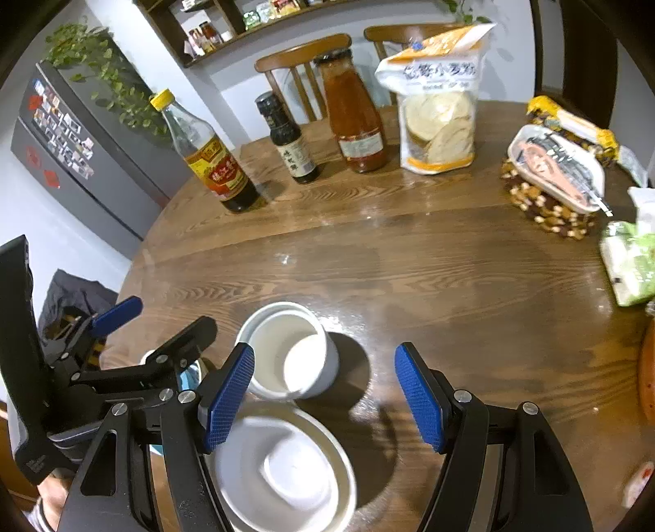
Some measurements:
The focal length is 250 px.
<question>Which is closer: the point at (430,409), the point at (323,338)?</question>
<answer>the point at (430,409)</answer>
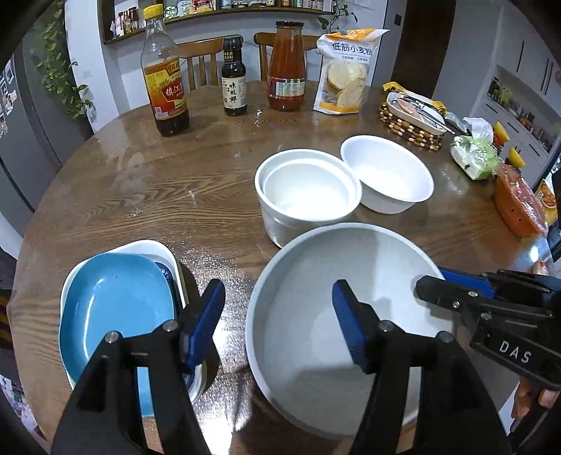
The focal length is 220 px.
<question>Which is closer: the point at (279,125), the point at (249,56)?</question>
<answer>the point at (279,125)</answer>
